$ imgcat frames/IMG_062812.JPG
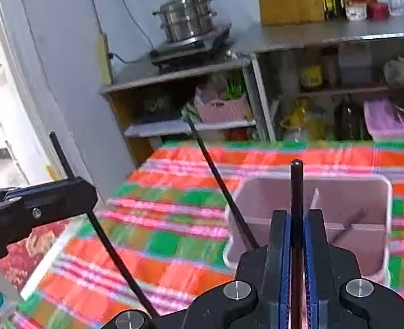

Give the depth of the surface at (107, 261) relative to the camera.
Approximately 52.3 cm.
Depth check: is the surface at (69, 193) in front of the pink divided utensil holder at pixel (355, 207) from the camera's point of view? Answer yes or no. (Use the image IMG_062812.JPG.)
Yes.
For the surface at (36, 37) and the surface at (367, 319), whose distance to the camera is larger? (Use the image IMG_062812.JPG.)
The surface at (36, 37).
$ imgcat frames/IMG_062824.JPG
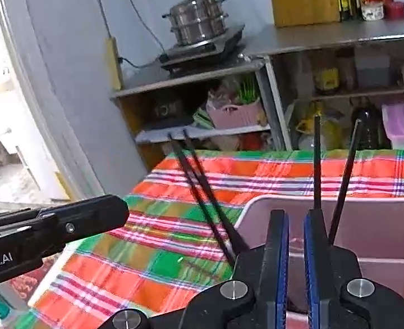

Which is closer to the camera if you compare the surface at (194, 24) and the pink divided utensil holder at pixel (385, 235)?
The pink divided utensil holder at pixel (385, 235).
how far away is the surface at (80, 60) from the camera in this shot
Approximately 137.8 cm.
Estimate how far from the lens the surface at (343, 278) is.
Approximately 8.1 cm.
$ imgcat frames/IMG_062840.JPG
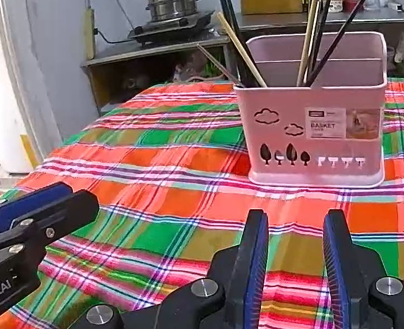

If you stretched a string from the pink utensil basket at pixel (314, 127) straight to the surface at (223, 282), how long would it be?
Approximately 25.6 cm.
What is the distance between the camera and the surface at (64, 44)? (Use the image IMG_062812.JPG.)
Approximately 135.7 cm.
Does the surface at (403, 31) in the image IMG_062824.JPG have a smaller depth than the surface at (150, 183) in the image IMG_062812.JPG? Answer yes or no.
No.
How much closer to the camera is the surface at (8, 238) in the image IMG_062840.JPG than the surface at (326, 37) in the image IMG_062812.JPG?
104.1 cm.
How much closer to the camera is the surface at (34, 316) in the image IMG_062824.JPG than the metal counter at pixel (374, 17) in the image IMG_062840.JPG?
71.1 cm.
